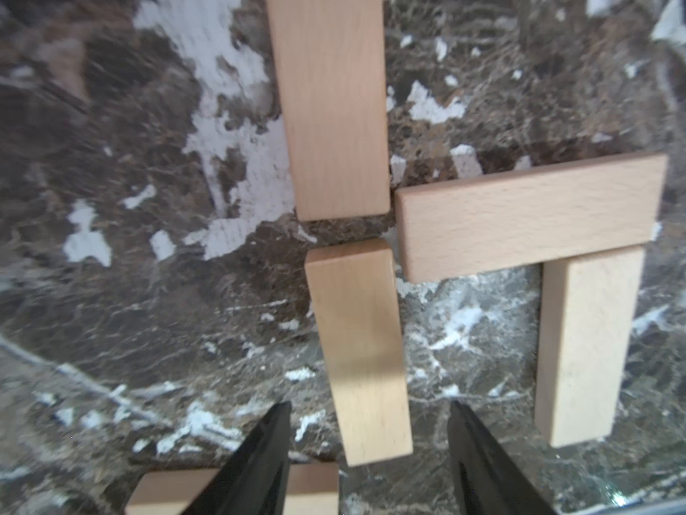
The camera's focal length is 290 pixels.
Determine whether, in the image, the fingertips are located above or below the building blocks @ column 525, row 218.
The fingertips appear below the building blocks @ column 525, row 218 in the image.
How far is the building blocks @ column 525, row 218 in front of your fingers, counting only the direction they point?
2.7 centimetres along the approach axis.
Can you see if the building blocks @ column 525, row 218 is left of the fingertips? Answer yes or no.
No.
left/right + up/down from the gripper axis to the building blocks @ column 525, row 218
Move 5.1 centimetres to the right and 5.6 centimetres up.
